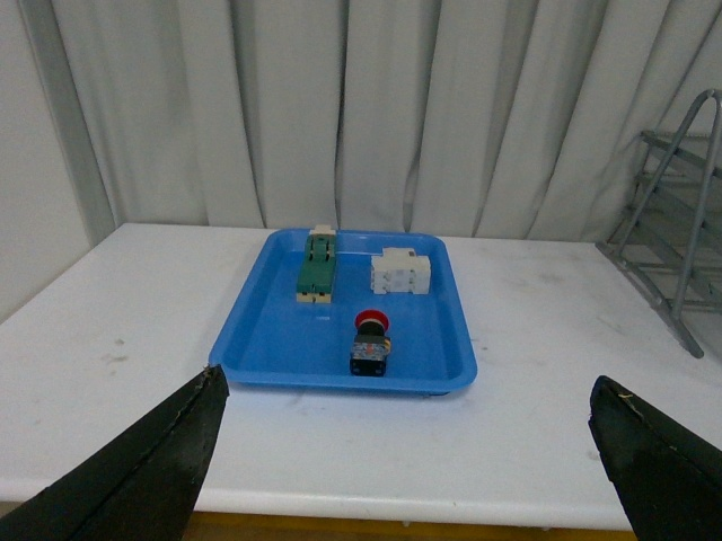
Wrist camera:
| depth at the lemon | not found |
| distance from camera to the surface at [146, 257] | 671 mm |
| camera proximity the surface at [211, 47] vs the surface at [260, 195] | the surface at [211, 47] |
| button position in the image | [371, 344] |
